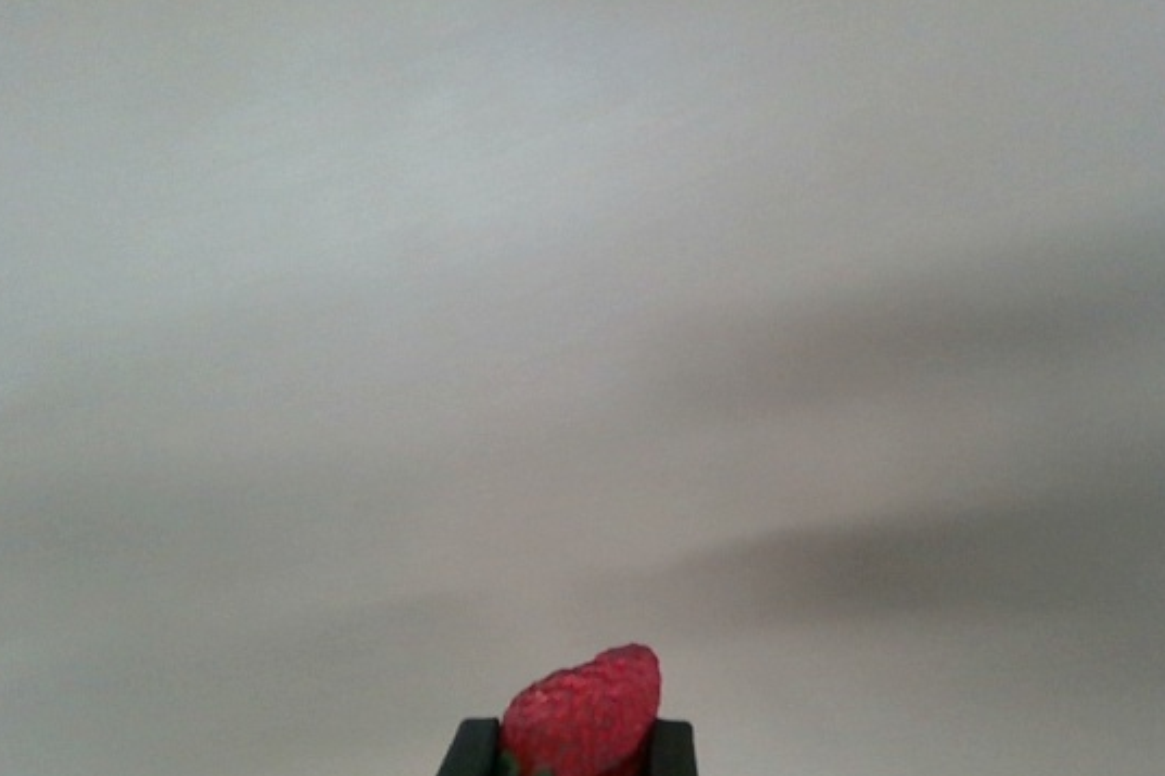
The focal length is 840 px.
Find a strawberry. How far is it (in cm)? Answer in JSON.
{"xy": [573, 733], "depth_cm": 14.3}
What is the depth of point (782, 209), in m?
0.243
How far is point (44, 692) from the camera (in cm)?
32.4
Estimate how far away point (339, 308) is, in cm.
26.8
